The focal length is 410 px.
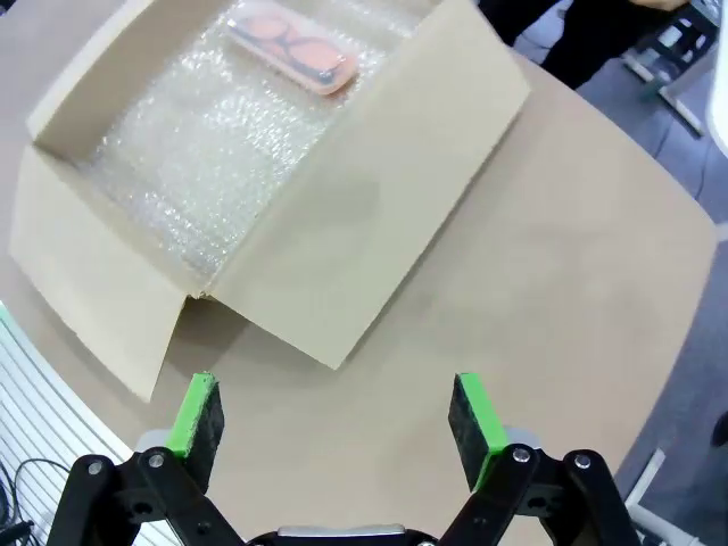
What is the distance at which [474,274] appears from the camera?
0.370 meters

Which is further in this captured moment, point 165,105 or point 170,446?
point 165,105

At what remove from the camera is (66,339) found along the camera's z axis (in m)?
0.364

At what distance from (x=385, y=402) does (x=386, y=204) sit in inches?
6.80

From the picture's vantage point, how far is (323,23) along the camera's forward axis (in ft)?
1.273

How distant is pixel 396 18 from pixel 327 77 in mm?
112

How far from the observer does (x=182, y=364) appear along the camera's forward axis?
0.361 m

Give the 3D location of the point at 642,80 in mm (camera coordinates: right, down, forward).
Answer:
(1177, -853, 1312)

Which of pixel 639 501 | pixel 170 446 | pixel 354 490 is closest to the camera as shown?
pixel 170 446

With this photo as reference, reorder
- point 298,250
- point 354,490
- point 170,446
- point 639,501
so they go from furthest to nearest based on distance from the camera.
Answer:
point 639,501, point 354,490, point 298,250, point 170,446

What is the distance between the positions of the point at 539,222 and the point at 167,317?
1.115 feet

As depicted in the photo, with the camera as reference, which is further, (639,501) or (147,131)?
(639,501)

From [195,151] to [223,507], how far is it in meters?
0.353

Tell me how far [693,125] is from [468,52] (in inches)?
66.86

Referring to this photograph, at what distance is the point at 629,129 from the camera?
4.219 ft

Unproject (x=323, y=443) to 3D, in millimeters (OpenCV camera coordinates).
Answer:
(-37, 147, 352)

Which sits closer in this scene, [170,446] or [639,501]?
[170,446]

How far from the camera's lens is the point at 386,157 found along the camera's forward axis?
30.7cm

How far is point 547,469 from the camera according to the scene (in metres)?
0.092

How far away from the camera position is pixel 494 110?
1.149ft

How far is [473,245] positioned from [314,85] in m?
0.214

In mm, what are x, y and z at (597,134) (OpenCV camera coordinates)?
(261, -164, 389)

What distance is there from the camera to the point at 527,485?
0.270 ft
